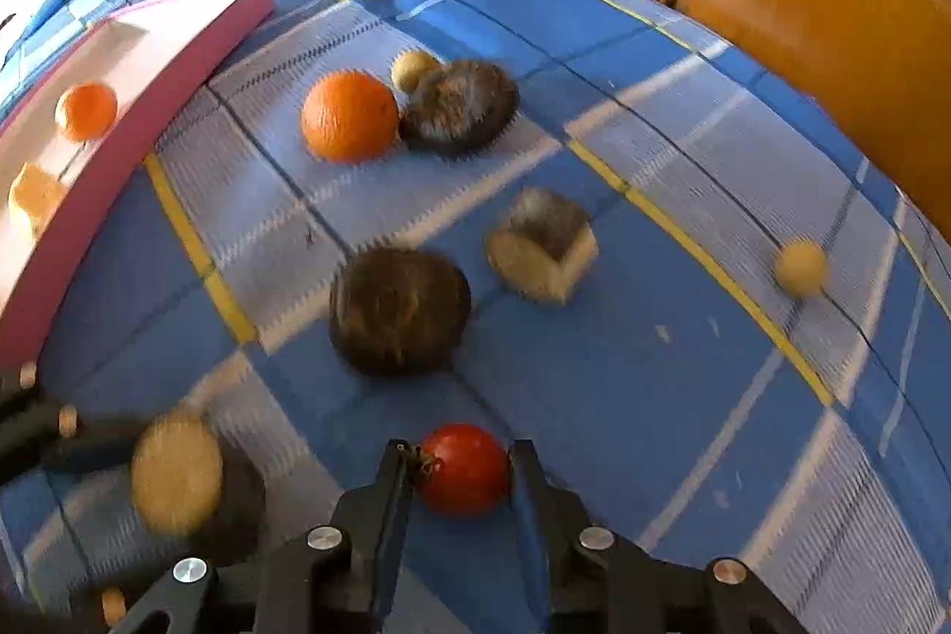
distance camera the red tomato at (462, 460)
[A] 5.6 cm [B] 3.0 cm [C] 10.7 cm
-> C
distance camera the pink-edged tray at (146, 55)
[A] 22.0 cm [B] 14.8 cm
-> A
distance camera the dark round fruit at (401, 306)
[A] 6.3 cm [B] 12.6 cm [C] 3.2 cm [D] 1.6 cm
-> B
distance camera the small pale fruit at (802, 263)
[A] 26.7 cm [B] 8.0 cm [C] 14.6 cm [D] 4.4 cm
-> C
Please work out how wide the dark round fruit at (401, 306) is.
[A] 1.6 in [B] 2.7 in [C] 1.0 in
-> A
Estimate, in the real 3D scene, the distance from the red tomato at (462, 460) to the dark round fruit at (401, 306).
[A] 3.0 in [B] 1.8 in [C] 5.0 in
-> B
